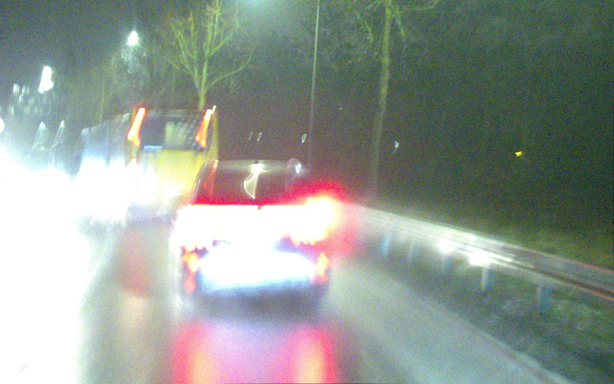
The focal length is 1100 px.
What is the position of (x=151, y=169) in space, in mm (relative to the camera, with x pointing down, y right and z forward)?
(-504, -4238, 30158)

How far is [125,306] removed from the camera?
12.3 meters

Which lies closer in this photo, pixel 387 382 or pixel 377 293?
pixel 387 382

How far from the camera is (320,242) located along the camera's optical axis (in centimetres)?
1154

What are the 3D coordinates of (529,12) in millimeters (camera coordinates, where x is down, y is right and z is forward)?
(-7514, 9646, 47114)

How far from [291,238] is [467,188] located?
28.9 m

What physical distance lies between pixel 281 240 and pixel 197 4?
36312 millimetres

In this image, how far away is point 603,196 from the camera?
41234 millimetres

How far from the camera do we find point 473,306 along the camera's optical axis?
464 inches

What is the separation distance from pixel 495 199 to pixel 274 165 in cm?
3119

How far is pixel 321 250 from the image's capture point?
11520mm

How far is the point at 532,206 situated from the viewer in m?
36.0

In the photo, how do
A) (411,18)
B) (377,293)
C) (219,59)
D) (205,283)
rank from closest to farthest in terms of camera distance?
1. (205,283)
2. (377,293)
3. (411,18)
4. (219,59)

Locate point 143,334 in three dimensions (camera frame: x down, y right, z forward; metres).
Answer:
(1.36, -1.51, 10.23)

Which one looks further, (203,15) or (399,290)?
(203,15)

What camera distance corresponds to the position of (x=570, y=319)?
10864 millimetres

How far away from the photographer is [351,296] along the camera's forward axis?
37.8ft

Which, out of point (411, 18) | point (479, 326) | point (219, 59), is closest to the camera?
point (479, 326)

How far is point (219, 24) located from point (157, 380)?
3922 cm

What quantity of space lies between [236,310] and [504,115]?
42649 mm

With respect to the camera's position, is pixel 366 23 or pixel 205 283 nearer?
pixel 205 283

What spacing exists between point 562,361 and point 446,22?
15759 mm

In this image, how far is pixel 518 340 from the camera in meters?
9.45
